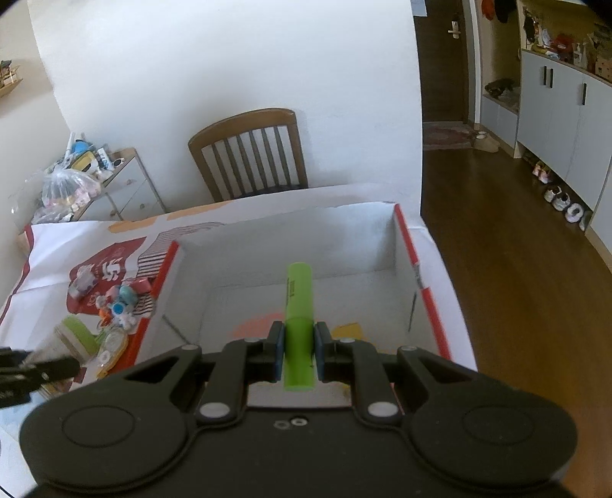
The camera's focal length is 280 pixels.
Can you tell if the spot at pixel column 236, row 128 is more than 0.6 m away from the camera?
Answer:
yes
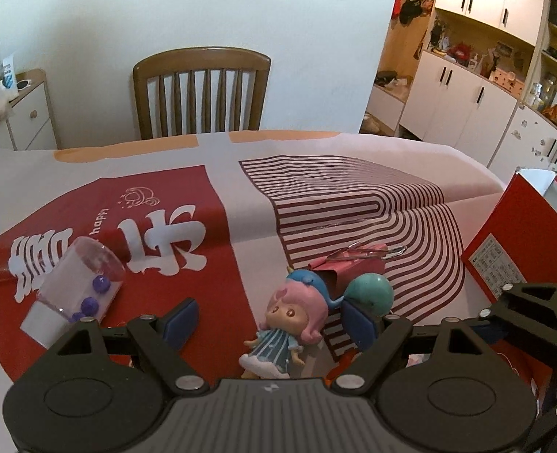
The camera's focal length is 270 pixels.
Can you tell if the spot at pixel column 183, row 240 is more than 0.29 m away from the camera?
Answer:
no
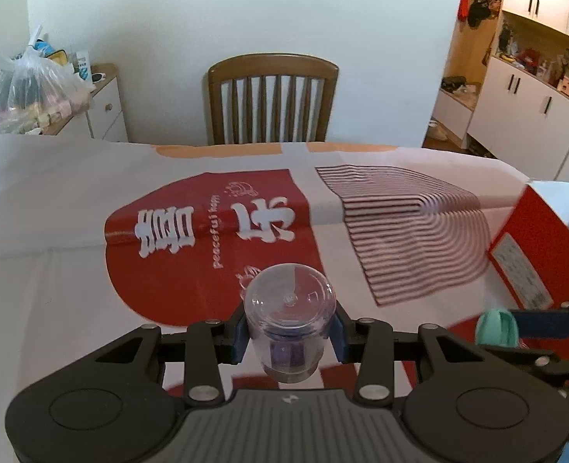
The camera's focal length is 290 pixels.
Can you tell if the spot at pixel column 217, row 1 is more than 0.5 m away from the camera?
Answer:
yes
